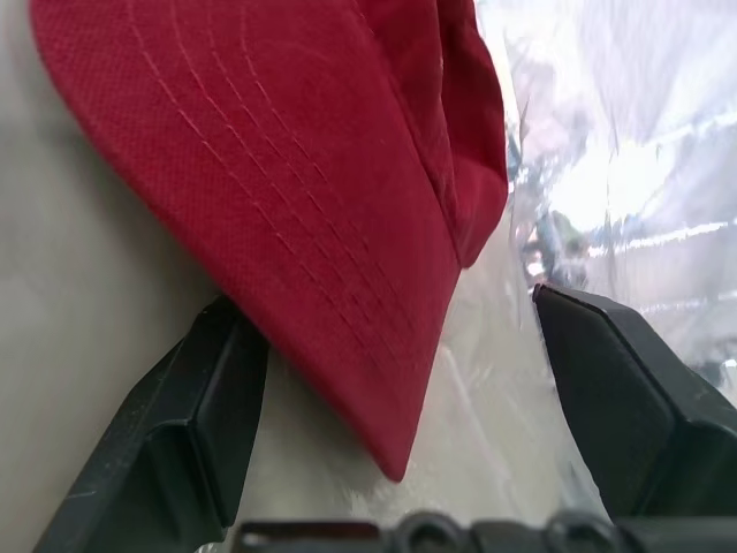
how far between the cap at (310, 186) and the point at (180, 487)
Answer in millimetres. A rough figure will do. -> Approximately 53 millimetres
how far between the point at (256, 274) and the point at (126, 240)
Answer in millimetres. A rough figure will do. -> Approximately 25 millimetres
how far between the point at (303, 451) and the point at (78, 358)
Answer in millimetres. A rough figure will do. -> Approximately 53 millimetres
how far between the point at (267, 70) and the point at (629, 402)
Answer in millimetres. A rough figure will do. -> Approximately 80 millimetres
